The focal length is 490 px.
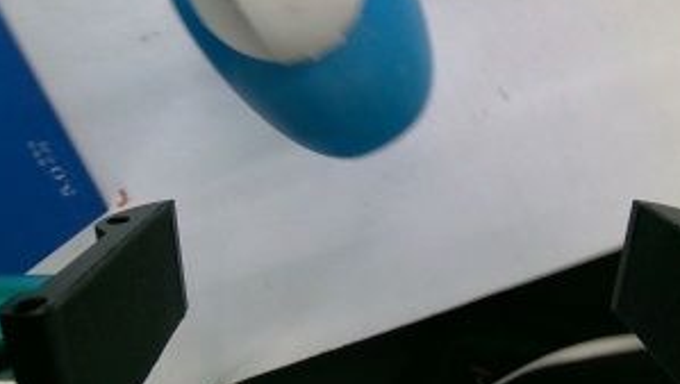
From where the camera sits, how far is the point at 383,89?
0.374 ft

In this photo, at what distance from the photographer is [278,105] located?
11.3cm

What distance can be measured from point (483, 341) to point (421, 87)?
0.39 m

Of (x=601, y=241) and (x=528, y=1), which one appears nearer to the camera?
(x=528, y=1)

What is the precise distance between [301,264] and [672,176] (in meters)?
0.24

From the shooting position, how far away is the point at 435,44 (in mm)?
278

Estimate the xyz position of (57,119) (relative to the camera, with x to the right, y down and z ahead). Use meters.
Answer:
(-0.156, -0.040, 0.277)

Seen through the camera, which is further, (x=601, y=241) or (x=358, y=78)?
(x=601, y=241)

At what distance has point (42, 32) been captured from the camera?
10.57 inches

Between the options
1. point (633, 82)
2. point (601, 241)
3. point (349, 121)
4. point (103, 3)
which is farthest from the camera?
point (601, 241)

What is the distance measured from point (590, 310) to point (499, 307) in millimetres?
84

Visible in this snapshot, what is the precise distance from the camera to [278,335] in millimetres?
324

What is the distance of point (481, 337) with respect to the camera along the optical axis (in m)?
0.46

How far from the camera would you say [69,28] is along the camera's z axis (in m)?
0.27

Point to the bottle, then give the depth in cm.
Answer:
(312,44), 9.7 cm

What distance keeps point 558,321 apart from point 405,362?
5.89 inches

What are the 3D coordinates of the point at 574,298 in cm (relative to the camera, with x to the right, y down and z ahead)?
(21.8, 10.0, 44.7)

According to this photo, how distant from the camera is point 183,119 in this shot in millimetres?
284
